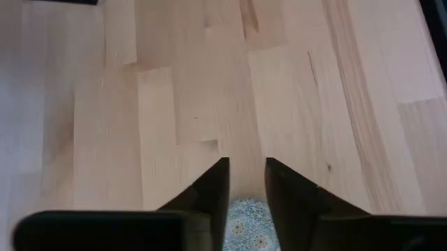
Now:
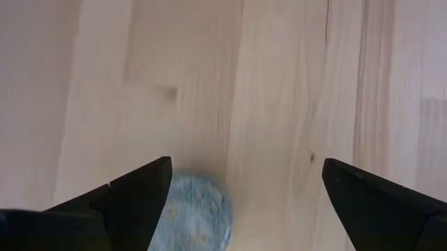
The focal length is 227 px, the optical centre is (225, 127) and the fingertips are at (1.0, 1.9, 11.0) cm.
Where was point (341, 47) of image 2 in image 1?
[327, 84]
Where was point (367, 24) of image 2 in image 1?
[342, 63]
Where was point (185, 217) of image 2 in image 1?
[249, 229]
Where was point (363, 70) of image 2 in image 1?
[348, 95]
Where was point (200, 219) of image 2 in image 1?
[260, 228]
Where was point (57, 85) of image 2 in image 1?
[131, 156]
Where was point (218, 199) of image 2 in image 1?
[268, 211]
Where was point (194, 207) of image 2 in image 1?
[254, 220]
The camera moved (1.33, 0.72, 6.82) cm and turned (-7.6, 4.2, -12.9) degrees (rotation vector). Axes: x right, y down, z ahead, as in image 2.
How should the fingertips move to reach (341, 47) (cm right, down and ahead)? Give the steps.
In image 1: (327, 84)
Lens distortion: small
With the camera's turn undone = (327, 84) rotated by (7.6, -4.2, 12.9) degrees = (320, 76)
Parallax in y = 76 - 47 = 29 px
Pixels from centre = 76 - 127 = -51 px
Depth = (focal length * move down - pixels from centre * move ahead) / parallax = (227 * 0.72 - (-51) * 6.82) / 29 = (163.44 - (-347.82)) / 29 = 511.26 / 29 = 17.6 cm
Right of the camera = (x - centre x) * depth / focal length = (341 - 225) * 17.6 / 227 = 9.0 cm
Down from the camera = (y - centre y) * depth / focal length = (47 - 127) * 17.6 / 227 = -6.2 cm
Offset = (right, down, depth) - fingertips = (9.0, -6.2, 17.6) - (1.0, 1.9, 11.0) = (8.0, -8.1, 6.6) cm
If I closed now, would that point be between the fingertips? no
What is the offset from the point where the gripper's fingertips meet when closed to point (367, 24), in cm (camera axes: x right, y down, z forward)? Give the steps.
In image 1: (342, 63)
Lens distortion: small
With the camera's turn undone = (342, 63) rotated by (7.6, -4.2, 12.9) degrees = (340, 59)
Parallax in y = 59 - 24 = 35 px
Pixels from centre = 59 - 127 = -68 px
Depth = (focal length * move down - pixels from centre * move ahead) / parallax = (227 * 0.72 - (-68) * 6.82) / 35 = (163.44 - (-463.76)) / 35 = 627.2 / 35 = 17.9 cm
Right of the camera ≈ 11.4 cm
Down from the camera ≈ -8.3 cm
Offset = (right, down, depth) - fingertips = (11.4, -8.3, 17.9) - (1.0, 1.9, 11.0) = (10.4, -10.2, 6.9) cm
If I closed now, would that point be between the fingertips? no
